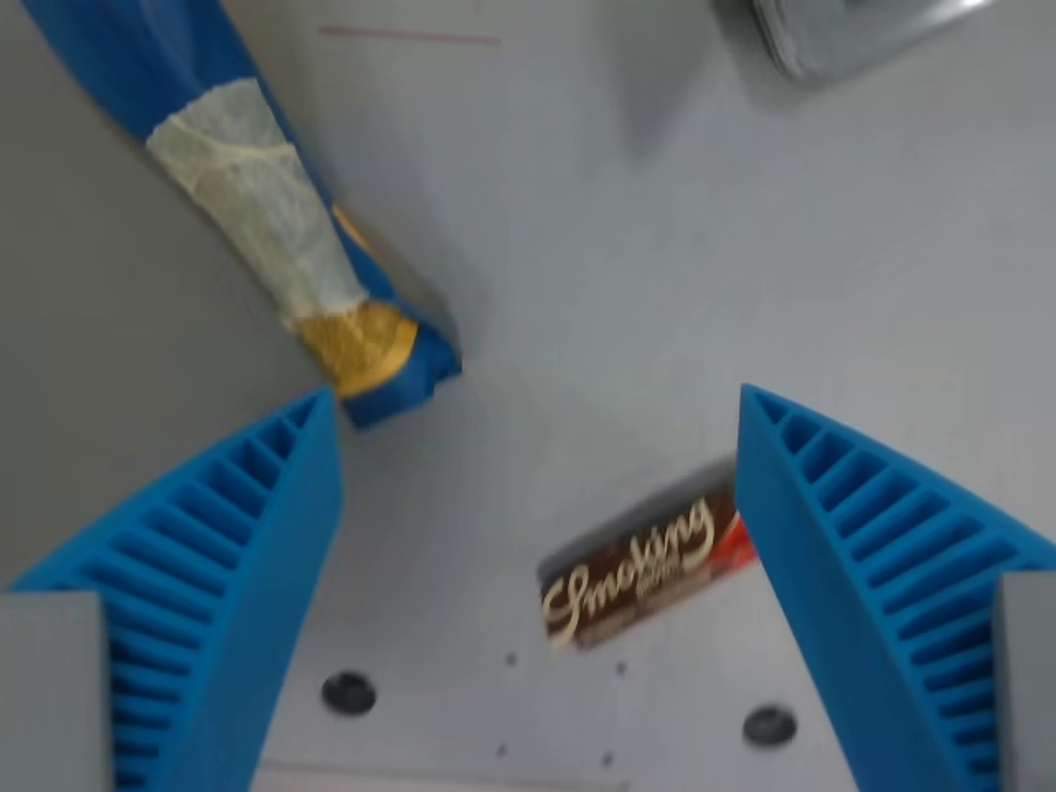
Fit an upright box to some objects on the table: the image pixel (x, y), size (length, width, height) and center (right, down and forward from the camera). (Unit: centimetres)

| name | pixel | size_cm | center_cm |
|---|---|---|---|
| brown rolling paper pack | [652, 566] | [6.7, 2.0, 2.3] | [3.5, 5.3, 30.1] |

